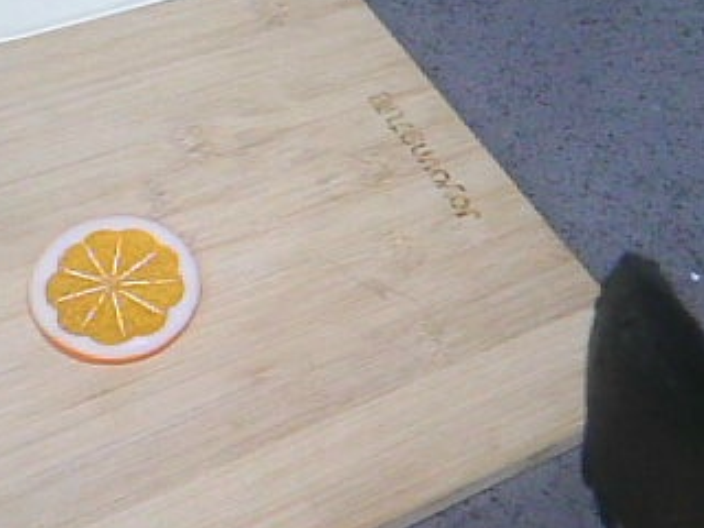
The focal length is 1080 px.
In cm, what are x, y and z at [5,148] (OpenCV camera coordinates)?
(-13.0, -4.3, 39.6)

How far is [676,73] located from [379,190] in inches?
6.39

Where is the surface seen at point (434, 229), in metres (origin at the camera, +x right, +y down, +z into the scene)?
(0.030, -0.013, 0.398)

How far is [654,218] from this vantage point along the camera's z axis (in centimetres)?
42.9

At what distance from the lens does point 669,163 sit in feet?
1.469

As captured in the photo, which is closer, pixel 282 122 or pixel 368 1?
pixel 282 122

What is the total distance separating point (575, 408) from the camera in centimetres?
36.6

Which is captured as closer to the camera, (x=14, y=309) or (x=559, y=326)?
(x=14, y=309)

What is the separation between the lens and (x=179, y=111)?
41.8 centimetres

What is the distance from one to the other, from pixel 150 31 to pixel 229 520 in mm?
213

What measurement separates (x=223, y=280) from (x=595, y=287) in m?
0.131

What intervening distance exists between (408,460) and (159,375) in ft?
0.273

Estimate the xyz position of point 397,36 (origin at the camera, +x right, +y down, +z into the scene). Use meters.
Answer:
(0.020, -0.101, 0.475)

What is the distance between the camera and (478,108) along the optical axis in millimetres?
453

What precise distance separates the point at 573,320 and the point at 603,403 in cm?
28.3

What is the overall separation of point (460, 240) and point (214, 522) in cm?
13.6

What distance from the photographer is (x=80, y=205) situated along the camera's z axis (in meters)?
0.385

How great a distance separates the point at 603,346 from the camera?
0.107m

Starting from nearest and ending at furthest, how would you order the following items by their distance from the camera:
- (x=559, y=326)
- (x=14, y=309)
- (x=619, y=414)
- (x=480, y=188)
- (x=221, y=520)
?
1. (x=619, y=414)
2. (x=221, y=520)
3. (x=14, y=309)
4. (x=559, y=326)
5. (x=480, y=188)

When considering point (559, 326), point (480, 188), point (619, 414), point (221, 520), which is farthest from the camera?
point (480, 188)

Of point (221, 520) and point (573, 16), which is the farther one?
point (573, 16)

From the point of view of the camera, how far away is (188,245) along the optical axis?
1.252 feet

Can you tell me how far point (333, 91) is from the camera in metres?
0.431
